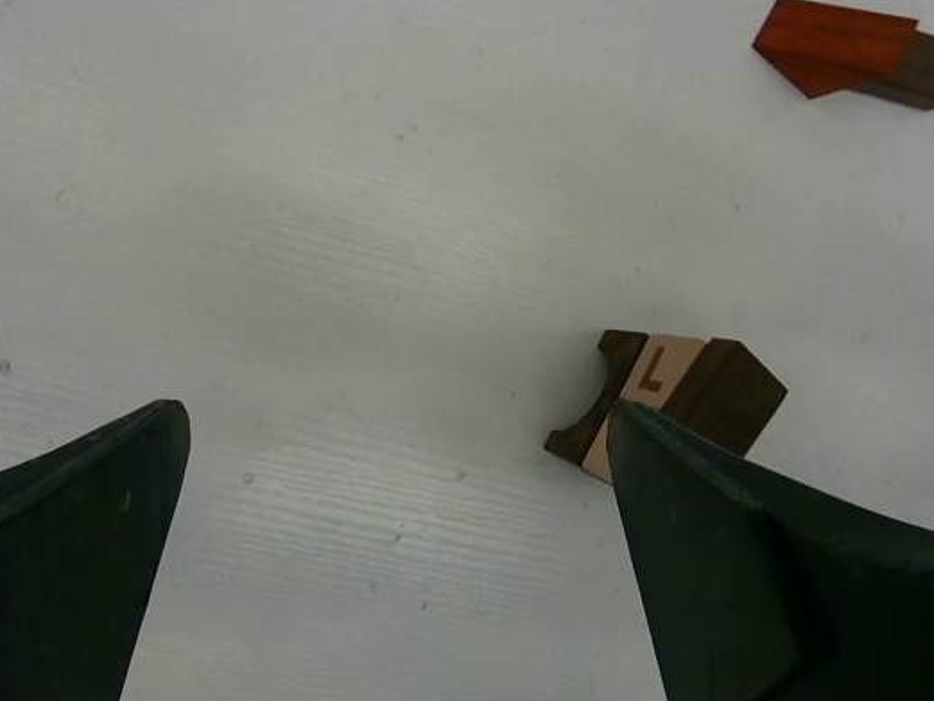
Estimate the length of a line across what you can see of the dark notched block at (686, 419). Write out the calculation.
True span ~ 6.0 cm
Edge pixels: (607, 377), (744, 451)
Span in the image = sqrt((744 - 607)**2 + (451 - 377)**2) = 156 px
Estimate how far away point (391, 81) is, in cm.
27.1
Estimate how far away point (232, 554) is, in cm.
26.3
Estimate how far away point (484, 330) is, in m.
0.288
